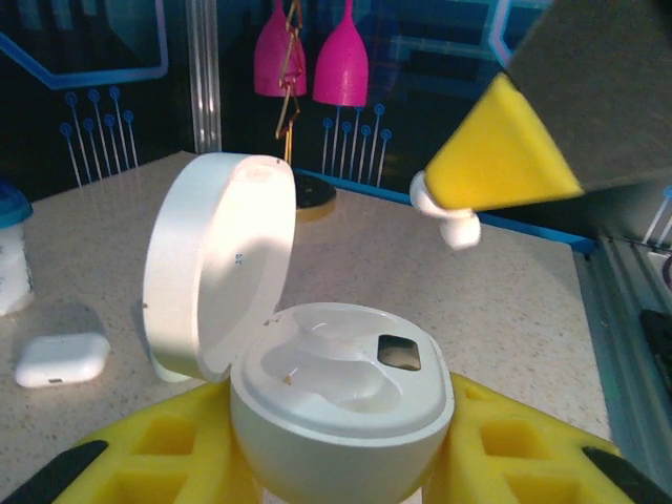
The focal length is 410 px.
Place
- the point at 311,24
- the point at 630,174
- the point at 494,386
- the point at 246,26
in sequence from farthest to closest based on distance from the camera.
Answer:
the point at 246,26, the point at 311,24, the point at 494,386, the point at 630,174

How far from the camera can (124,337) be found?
352 millimetres

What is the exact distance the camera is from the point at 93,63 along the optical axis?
58.9 cm

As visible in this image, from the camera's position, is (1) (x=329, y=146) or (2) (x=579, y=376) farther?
(1) (x=329, y=146)

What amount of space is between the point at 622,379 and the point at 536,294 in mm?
120

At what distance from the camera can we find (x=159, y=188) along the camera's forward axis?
63.5cm

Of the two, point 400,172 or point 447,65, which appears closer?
point 447,65

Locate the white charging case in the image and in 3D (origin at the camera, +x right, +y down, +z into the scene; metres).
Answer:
[341,399], at (0.001, 0.023, 0.064)

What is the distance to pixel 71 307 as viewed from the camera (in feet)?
1.244

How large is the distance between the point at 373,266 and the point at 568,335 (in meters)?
0.218

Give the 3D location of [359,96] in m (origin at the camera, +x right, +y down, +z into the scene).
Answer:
(0.036, -0.234, 0.613)

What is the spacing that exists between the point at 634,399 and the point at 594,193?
355 millimetres

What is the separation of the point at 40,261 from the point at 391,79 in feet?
1.799

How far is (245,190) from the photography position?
8.3 cm

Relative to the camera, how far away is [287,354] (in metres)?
0.073

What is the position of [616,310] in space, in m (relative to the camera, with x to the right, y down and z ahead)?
(0.329, 0.069, 0.474)

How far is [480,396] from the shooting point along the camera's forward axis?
0.075 m

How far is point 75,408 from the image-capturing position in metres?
0.287
